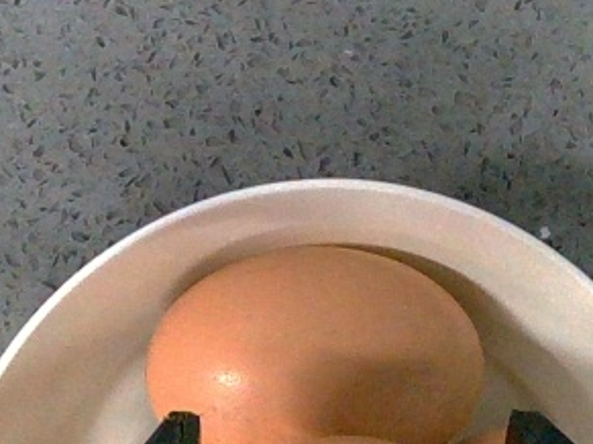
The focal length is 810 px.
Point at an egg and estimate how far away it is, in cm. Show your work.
Location: (310, 341)
Edges: (148, 375), (478, 337)
Apparent size = √((478 - 148)² + (375 - 337)²) = 332 px
True size ≈ 5.5 cm
Depth = focal length × true size / apparent size = 810 × 5.5 / 332 = 13.4 cm
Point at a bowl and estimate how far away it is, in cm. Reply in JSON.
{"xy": [60, 416], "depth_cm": 13.4}
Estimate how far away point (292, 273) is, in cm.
13.0
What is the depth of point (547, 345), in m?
0.136
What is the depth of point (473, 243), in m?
0.129
